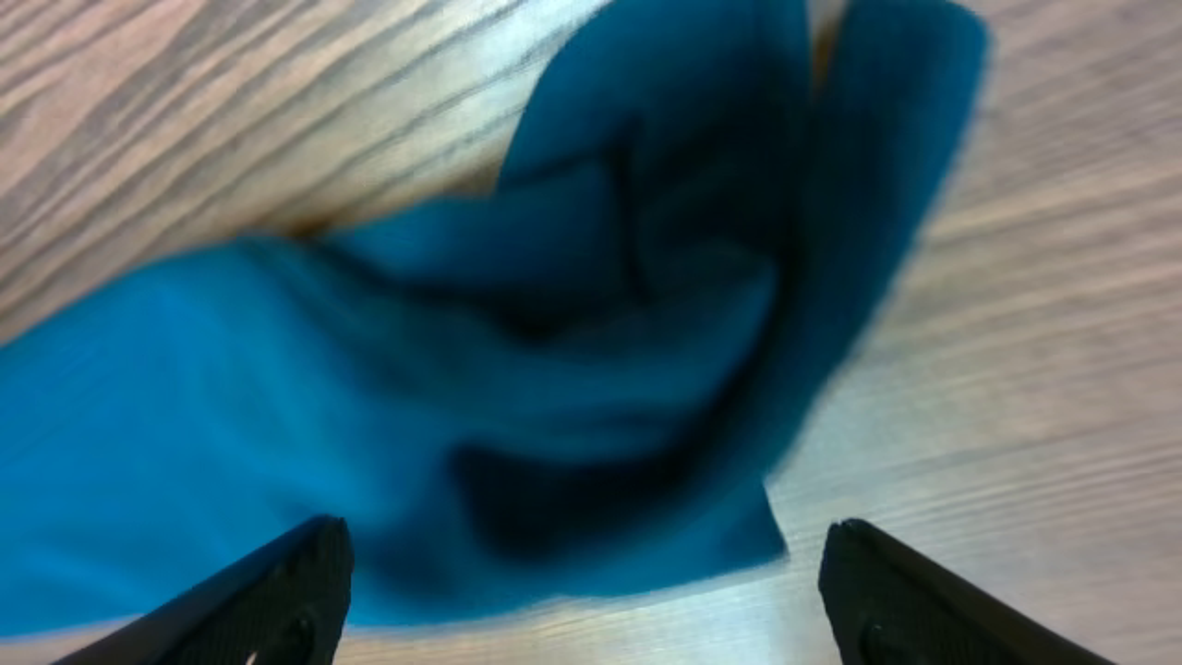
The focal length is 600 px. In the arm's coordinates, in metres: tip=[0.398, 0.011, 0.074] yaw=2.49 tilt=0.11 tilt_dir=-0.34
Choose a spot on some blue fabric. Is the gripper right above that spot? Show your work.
Blue fabric: at (506, 375)
Going straight down, the gripper lands at: (616, 331)
Offset right in the picture: about -0.031 m
Offset up in the picture: about -0.015 m
Picture right, in the arm's axes = (cos(yaw), sin(yaw)) = (cos(2.49), sin(2.49)) = (-0.795, 0.606)
Picture up, in the arm's axes = (-sin(yaw), cos(yaw)) = (-0.606, -0.795)
Move = offset right * picture right + offset up * picture up = -0.031 * (-0.795, 0.606) + (-0.015) * (-0.606, -0.795) = (0.034, -0.007) m
New position = tip + move = (0.398, 0.011) + (0.034, -0.007) = (0.432, 0.004) m
Length of the move = sqrt(0.034^2 + (-0.007)^2) = 0.035 m
Lined up (within 0.02 m)? 0.035 >= 0.02, so no
